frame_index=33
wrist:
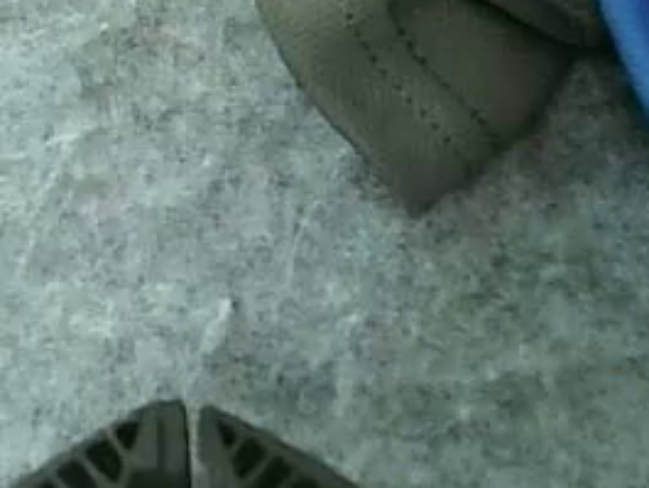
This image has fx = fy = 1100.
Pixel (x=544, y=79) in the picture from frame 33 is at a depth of 17.5 centimetres.
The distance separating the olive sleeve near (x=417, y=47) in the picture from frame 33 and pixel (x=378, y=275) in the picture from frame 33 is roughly 3.5 centimetres.
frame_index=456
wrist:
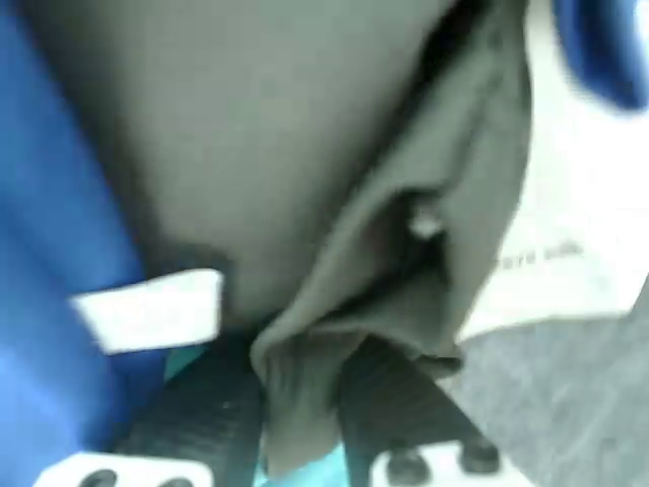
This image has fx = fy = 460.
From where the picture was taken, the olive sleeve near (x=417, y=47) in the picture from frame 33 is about 16.3 centimetres away.
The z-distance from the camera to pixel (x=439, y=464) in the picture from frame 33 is 16.2 centimetres.
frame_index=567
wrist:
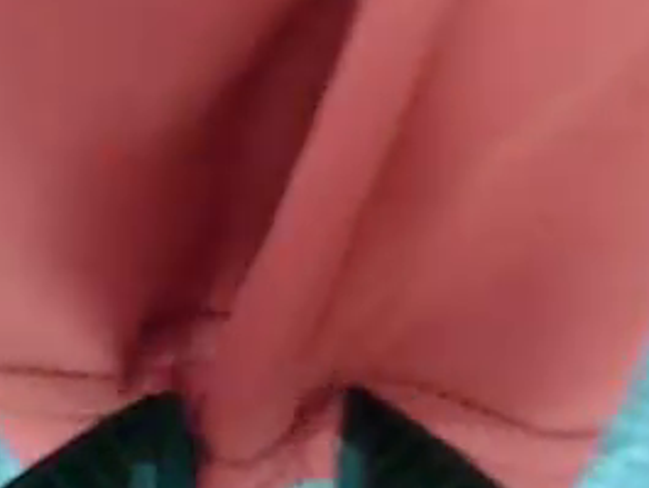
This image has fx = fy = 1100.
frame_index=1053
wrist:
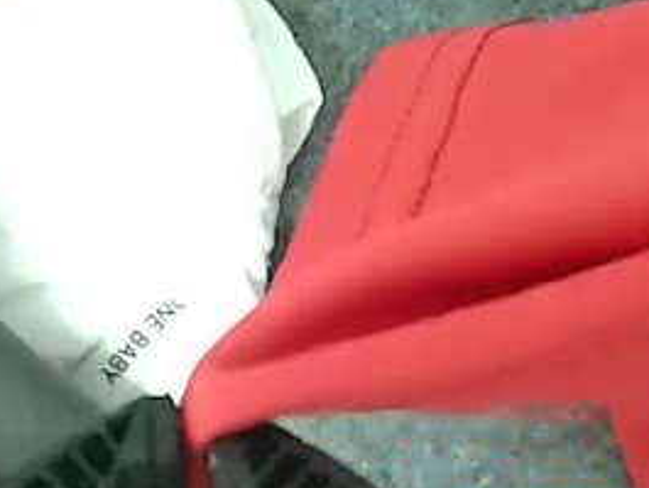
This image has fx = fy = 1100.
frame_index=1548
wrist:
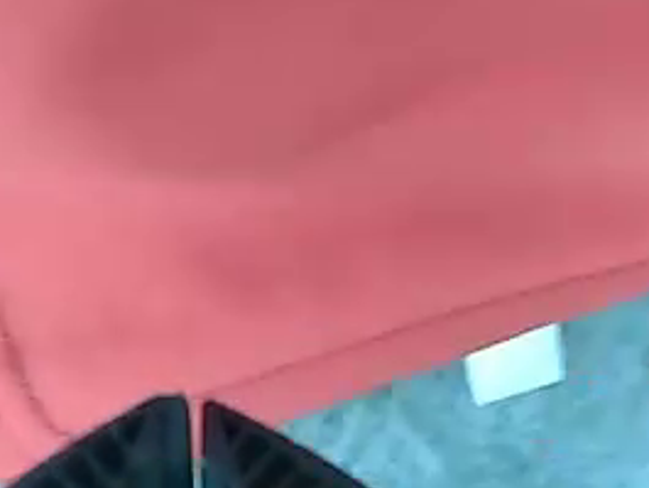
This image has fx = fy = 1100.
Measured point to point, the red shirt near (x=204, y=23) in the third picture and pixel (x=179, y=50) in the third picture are 0.4 centimetres apart.
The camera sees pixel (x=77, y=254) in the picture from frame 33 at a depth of 16.8 centimetres.
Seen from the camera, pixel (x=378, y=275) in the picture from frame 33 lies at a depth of 17.1 centimetres.
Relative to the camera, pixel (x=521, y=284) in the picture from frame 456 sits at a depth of 14.7 centimetres.
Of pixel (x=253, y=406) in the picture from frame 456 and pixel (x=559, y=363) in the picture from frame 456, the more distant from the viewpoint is pixel (x=559, y=363) in the picture from frame 456.
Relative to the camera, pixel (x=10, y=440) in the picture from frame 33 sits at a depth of 15.7 centimetres.
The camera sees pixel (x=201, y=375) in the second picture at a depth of 10.0 centimetres.
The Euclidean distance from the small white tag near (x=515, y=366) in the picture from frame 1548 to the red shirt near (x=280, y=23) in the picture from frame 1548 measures 6.9 centimetres.
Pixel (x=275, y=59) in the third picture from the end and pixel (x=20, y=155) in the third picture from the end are 2.9 centimetres apart.
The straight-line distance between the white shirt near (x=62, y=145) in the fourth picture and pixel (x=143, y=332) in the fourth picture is 3.5 centimetres.
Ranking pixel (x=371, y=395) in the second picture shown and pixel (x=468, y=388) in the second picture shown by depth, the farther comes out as pixel (x=468, y=388) in the second picture shown.
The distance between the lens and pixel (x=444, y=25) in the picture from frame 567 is 11.6 centimetres.
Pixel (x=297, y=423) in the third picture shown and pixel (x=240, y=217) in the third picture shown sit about 2.7 centimetres from each other.
